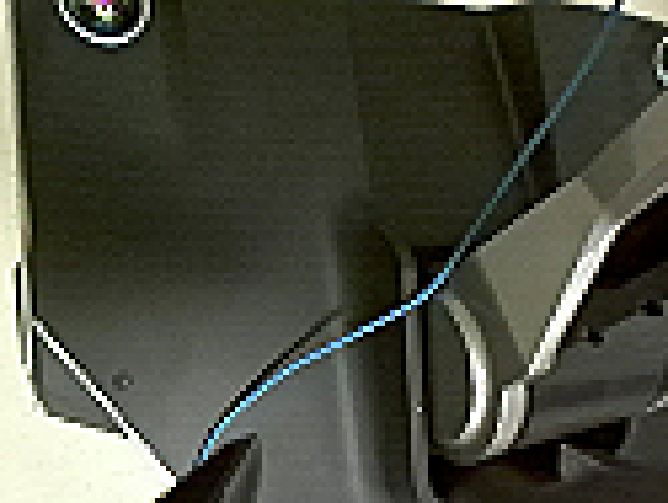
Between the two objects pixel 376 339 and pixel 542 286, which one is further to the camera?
pixel 376 339

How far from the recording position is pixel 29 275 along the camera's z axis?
27.3 centimetres

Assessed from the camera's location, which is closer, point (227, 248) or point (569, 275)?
point (569, 275)

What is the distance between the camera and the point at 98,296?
0.283 meters

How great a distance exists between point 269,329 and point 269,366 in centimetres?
2.3

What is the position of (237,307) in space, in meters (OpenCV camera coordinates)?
(-0.061, 0.036, 0.307)

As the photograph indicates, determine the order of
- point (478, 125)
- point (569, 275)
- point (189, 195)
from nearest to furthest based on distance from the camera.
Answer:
point (569, 275) < point (189, 195) < point (478, 125)

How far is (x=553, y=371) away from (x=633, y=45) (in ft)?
1.282

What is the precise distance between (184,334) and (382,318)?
0.403ft

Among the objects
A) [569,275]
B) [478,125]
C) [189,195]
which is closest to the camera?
[569,275]

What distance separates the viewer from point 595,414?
0.309m

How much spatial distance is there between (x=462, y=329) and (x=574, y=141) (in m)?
0.269

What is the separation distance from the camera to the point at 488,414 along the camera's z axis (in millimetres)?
275

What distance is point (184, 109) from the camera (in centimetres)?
31.7

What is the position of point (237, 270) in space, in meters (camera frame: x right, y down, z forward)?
(-0.062, 0.012, 0.311)

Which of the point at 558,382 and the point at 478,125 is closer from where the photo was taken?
the point at 558,382

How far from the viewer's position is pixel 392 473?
0.310 metres

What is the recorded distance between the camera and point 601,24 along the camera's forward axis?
1.582 ft

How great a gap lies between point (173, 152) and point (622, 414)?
0.343 meters

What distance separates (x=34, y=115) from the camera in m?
0.284

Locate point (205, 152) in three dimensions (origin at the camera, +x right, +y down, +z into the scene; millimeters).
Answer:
(-84, -65, 317)

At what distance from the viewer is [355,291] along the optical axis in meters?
0.328

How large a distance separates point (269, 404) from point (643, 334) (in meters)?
0.213
